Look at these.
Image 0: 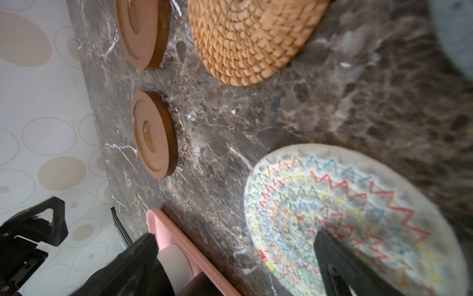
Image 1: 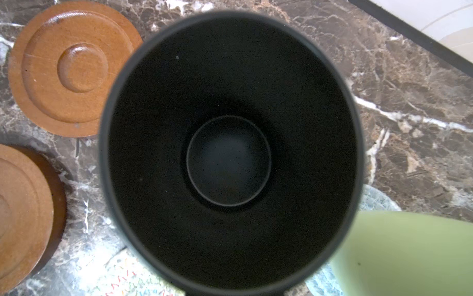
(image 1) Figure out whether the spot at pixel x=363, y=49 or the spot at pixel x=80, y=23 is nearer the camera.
the spot at pixel x=80, y=23
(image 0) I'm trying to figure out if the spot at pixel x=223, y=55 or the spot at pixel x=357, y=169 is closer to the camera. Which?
the spot at pixel x=357, y=169
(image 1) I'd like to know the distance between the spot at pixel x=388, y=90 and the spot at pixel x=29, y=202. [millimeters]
322 millimetres
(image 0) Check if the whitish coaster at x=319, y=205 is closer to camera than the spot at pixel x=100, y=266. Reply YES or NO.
YES
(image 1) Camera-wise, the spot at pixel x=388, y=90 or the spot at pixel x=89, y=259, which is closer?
the spot at pixel x=89, y=259
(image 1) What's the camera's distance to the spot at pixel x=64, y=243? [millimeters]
140 millimetres
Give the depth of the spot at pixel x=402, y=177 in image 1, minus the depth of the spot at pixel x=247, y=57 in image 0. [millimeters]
62 millimetres
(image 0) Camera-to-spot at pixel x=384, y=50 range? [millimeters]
67 millimetres
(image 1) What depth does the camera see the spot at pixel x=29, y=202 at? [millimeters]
131 millimetres
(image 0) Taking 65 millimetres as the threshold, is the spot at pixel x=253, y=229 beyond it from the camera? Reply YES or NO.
YES
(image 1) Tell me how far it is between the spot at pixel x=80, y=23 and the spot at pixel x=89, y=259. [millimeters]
183 millimetres
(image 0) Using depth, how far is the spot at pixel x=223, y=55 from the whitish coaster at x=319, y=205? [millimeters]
107 millimetres
